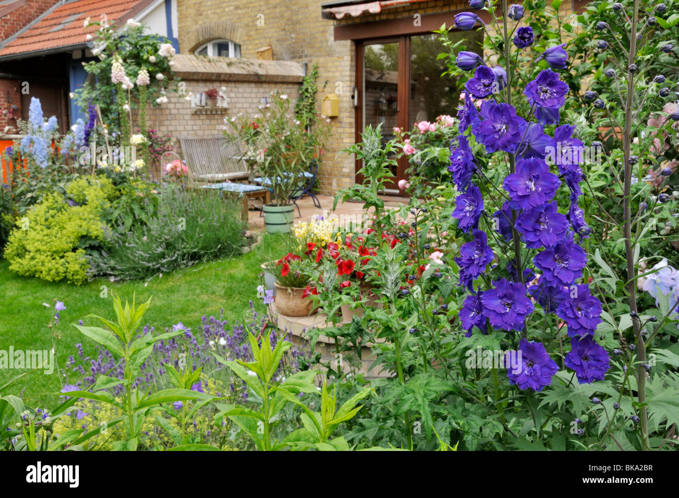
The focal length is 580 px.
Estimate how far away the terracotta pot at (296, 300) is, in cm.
415.2
